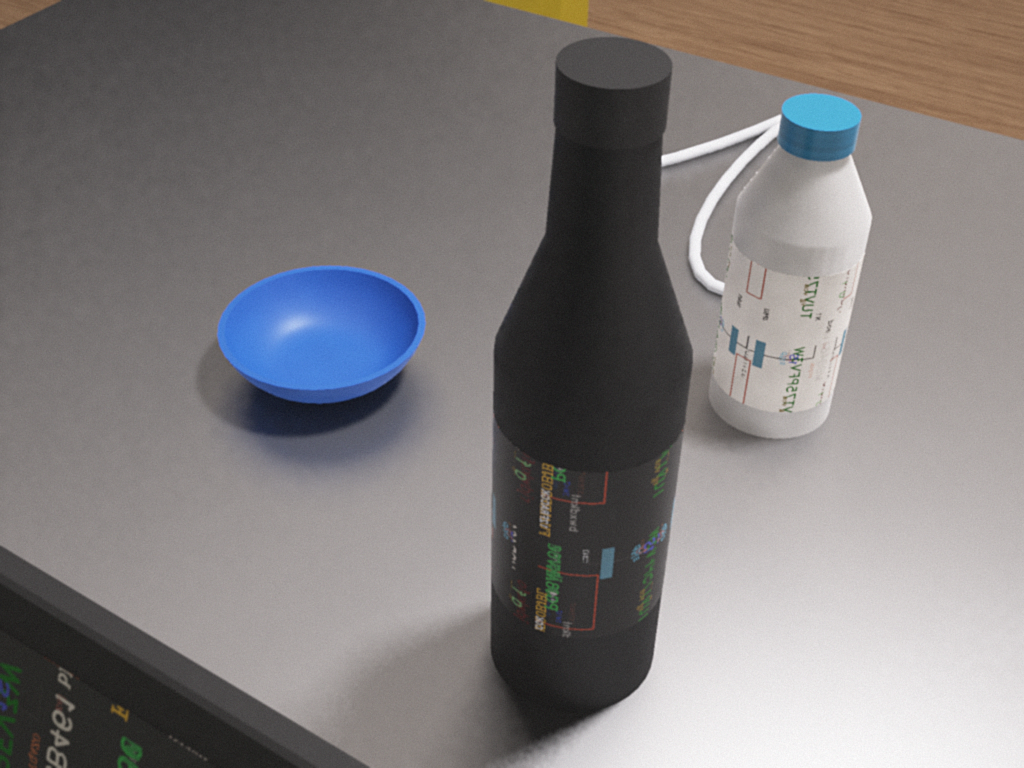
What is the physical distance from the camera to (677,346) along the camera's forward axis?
384mm

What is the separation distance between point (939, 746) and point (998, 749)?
0.020m

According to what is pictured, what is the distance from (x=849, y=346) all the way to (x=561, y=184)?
314 mm

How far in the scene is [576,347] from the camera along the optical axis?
0.371m

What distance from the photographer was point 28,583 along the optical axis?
0.734 ft

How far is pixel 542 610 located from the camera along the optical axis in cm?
43.4

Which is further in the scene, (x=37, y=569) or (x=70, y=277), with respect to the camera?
(x=70, y=277)

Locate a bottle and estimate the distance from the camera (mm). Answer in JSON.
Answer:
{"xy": [590, 398], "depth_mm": 375}

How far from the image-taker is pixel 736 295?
0.548 m

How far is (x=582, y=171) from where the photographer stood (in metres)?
0.346

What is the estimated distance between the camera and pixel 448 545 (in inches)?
20.65

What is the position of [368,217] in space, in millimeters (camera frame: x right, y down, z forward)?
(-77, -89, 709)

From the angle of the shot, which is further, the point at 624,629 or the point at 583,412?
the point at 624,629

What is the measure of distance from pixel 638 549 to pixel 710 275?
274 millimetres

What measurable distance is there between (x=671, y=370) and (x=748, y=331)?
0.177m

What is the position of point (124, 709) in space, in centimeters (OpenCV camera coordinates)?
(-6.2, 5.2, 21.3)

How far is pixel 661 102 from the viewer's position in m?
0.338

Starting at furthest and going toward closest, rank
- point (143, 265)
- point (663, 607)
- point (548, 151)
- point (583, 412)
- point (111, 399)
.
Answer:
point (548, 151) → point (143, 265) → point (111, 399) → point (663, 607) → point (583, 412)
